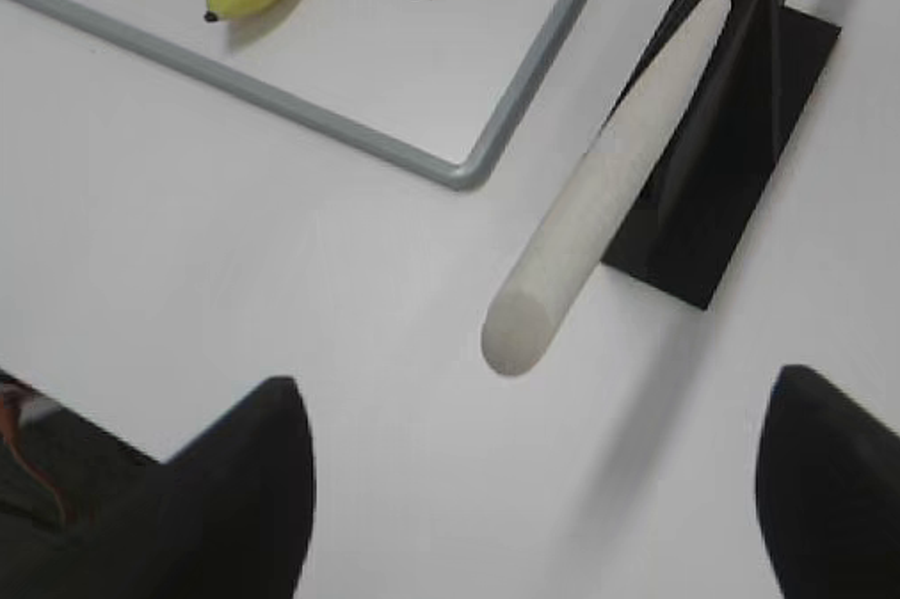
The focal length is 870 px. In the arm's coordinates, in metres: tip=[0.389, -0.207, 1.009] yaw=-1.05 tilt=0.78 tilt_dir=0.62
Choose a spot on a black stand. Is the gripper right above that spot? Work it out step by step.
Black stand: pixel (731, 135)
Spot straight below the gripper: (586, 533)
Error right in the image ≈ 0.069 m
Error up in the image ≈ 0.166 m
Image right, in the arm's axes = (cos(yaw), sin(yaw)) = (cos(-1.05), sin(-1.05)) = (0.498, -0.867)
Image up, in the arm's axes = (-sin(yaw), cos(yaw)) = (0.867, 0.498)
Move = error right * image right + error up * image up = 0.069 * (0.498, -0.867) + 0.166 * (0.867, 0.498) = (0.178, 0.023) m
Goal = tip + move = (0.389, -0.207) + (0.178, 0.023) = (0.567, -0.184) m
Length of the move = sqrt(0.178^2 + 0.023^2) = 0.179 m
Lined up (within 0.02 m)? 0.179 >= 0.02, so no
